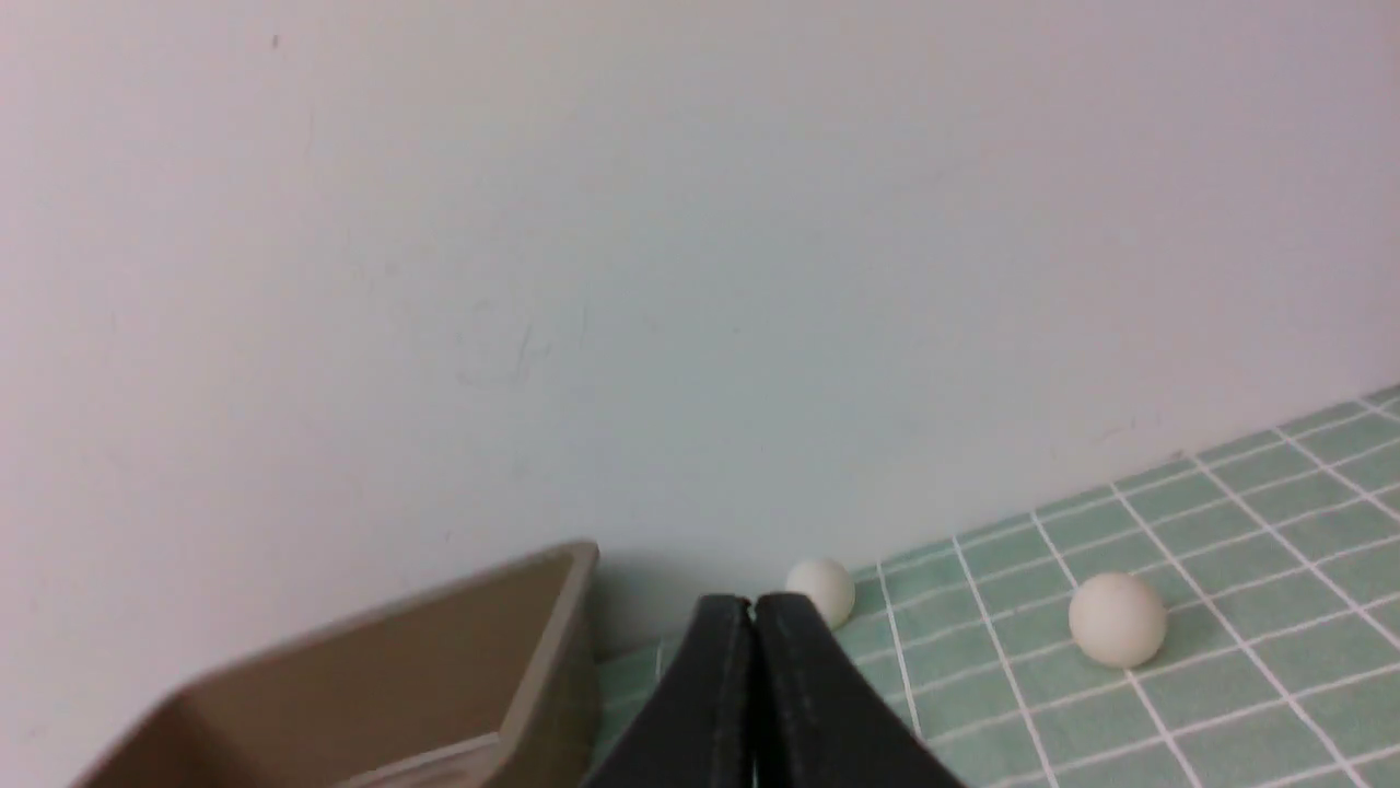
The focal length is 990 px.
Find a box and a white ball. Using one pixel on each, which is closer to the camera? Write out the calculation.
Box: pixel (434, 696), depth ≈ 61.2 cm
White ball: pixel (1116, 605), depth ≈ 43.4 cm
Compare the depths: 43.4 < 61.2
Closer to the camera: white ball
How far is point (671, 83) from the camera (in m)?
0.516
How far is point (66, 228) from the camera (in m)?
0.542
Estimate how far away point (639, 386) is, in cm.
58.0
